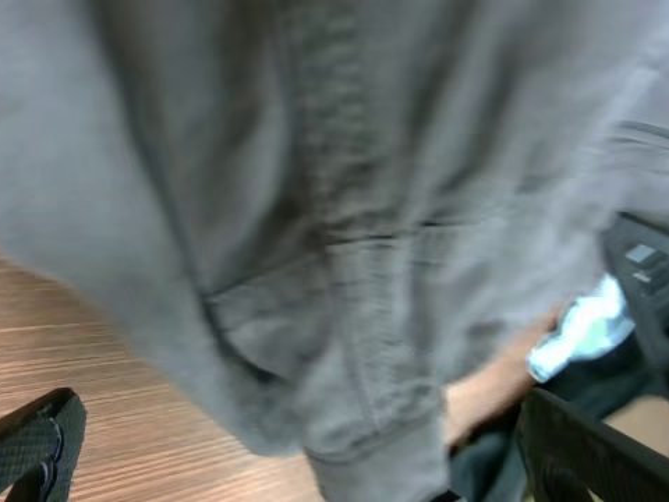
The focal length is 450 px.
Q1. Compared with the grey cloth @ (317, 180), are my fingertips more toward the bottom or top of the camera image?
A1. bottom

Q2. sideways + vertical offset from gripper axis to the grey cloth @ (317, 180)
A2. right: 0.5 cm, up: 3.5 cm

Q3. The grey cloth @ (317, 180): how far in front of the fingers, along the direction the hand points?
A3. about 5.0 cm

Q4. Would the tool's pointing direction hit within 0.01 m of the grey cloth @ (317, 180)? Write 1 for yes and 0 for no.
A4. 0

